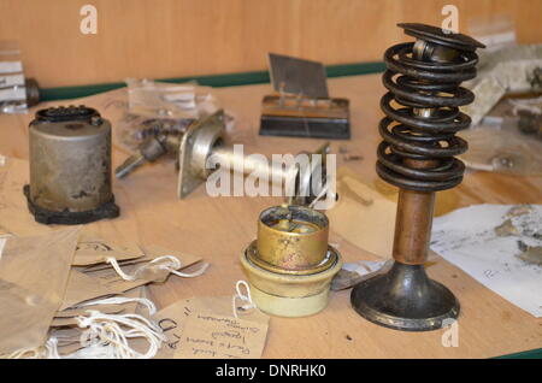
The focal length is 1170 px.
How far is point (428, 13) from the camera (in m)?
1.129
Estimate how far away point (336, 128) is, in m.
0.955
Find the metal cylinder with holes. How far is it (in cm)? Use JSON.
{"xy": [70, 166], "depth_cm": 75.3}
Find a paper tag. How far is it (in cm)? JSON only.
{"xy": [192, 307], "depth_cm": 68.2}
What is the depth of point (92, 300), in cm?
67.0
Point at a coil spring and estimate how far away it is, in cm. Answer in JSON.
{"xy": [417, 131], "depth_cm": 63.5}
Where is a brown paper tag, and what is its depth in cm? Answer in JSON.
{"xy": [148, 257], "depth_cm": 72.8}
